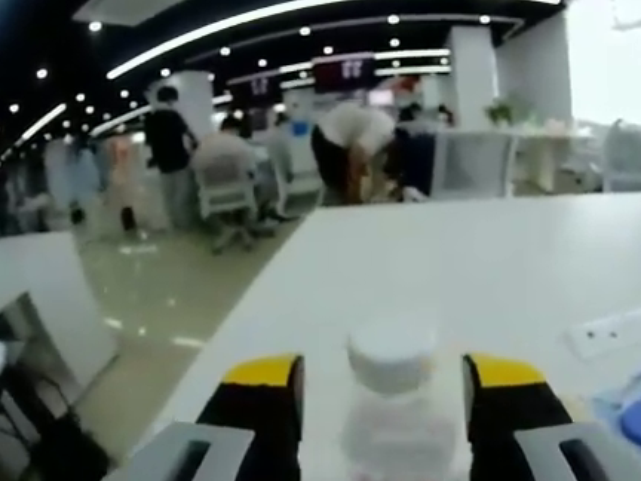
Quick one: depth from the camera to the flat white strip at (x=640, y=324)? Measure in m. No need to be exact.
0.22 metres
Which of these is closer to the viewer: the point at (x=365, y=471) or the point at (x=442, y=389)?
The point at (x=365, y=471)
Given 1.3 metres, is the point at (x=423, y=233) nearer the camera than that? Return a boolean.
True
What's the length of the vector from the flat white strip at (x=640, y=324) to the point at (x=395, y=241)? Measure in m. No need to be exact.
0.46 metres
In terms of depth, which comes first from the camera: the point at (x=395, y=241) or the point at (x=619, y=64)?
The point at (x=395, y=241)
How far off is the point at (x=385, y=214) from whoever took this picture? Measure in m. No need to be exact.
0.76 metres
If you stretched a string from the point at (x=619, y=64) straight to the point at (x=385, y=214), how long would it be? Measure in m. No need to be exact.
3.52 metres
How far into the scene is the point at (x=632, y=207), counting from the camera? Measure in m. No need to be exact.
0.51 metres
